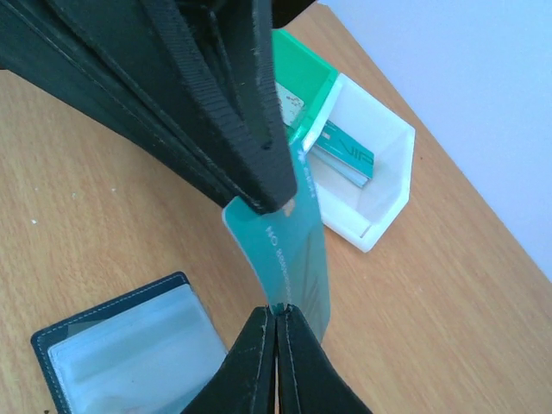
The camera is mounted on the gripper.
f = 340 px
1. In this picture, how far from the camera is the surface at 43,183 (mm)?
255
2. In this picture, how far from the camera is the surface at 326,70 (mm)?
402
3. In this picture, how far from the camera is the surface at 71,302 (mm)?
223
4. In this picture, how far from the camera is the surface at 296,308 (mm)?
89
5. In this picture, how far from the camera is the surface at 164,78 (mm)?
66
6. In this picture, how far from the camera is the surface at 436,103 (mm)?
624
